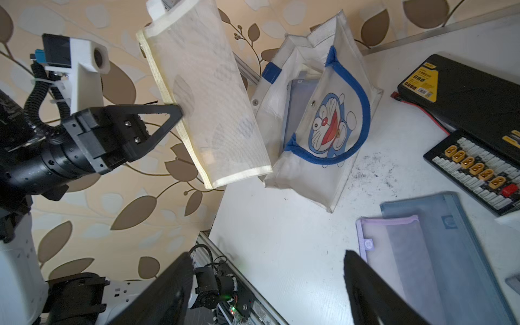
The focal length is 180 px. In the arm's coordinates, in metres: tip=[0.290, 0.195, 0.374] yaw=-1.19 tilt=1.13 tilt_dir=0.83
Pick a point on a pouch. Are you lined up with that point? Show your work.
Pouch: pixel (204, 106)
Going straight down, the gripper lands at: (400, 265)
Offset right in the image ≈ -0.126 m
Offset up in the image ≈ 0.186 m
Image right, in the arm's axes = (cos(yaw), sin(yaw)) = (cos(-1.19), sin(-1.19)) = (0.372, -0.928)
Image up, in the arm's axes = (-sin(yaw), cos(yaw)) = (0.928, 0.372)
Move = offset right * image right + offset up * image up = -0.126 * (0.372, -0.928) + 0.186 * (0.928, 0.372) = (0.126, 0.186) m
Target = tip + move = (0.290, 0.195) + (0.126, 0.186) = (0.416, 0.381) m
Distance to move = sqrt(0.126^2 + 0.186^2) = 0.225 m
Lined up (within 0.02 m)? 0.225 >= 0.02, so no
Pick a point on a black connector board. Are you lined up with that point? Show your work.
Black connector board: pixel (475, 166)
Going straight down, the gripper lands at: (400, 265)
Offset right in the image ≈ 0.144 m
Offset up in the image ≈ 0.132 m
Image right, in the arm's axes = (cos(yaw), sin(yaw)) = (cos(-1.19), sin(-1.19)) = (0.372, -0.928)
Image up, in the arm's axes = (-sin(yaw), cos(yaw)) = (0.928, 0.372)
Move = offset right * image right + offset up * image up = 0.144 * (0.372, -0.928) + 0.132 * (0.928, 0.372) = (0.176, -0.085) m
Target = tip + move = (0.290, 0.195) + (0.176, -0.085) = (0.466, 0.110) m
Distance to move = sqrt(0.176^2 + (-0.085)^2) = 0.195 m
Lined up (within 0.02 m)? 0.195 >= 0.02, so no
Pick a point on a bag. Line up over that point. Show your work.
Bag: pixel (304, 179)
Going straight down, the gripper lands at: (400, 265)
Offset right in the image ≈ -0.107 m
Offset up in the image ≈ 0.147 m
Image right, in the arm's axes = (cos(yaw), sin(yaw)) = (cos(-1.19), sin(-1.19)) = (0.372, -0.928)
Image up, in the arm's axes = (-sin(yaw), cos(yaw)) = (0.928, 0.372)
Move = offset right * image right + offset up * image up = -0.107 * (0.372, -0.928) + 0.147 * (0.928, 0.372) = (0.097, 0.154) m
Target = tip + move = (0.290, 0.195) + (0.097, 0.154) = (0.387, 0.349) m
Distance to move = sqrt(0.097^2 + 0.154^2) = 0.182 m
Already lined up (within 0.02 m)? 0.182 >= 0.02, so no
